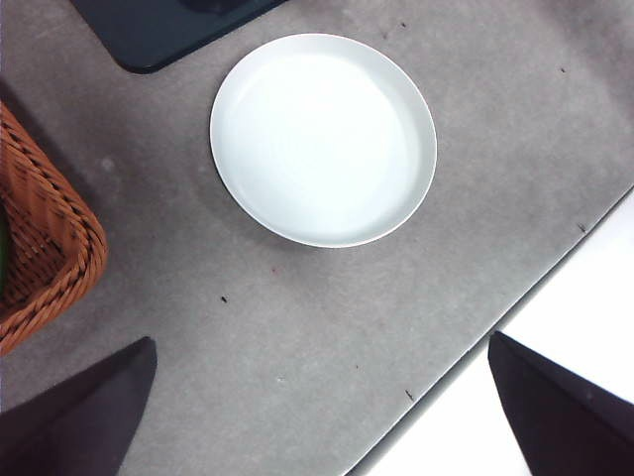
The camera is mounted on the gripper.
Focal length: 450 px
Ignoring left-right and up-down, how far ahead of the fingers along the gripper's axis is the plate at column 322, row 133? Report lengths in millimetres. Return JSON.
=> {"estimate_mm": 285}
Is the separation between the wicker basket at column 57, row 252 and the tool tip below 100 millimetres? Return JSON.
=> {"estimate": false}
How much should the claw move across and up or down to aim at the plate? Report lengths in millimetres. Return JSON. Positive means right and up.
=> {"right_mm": -3, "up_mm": 21}
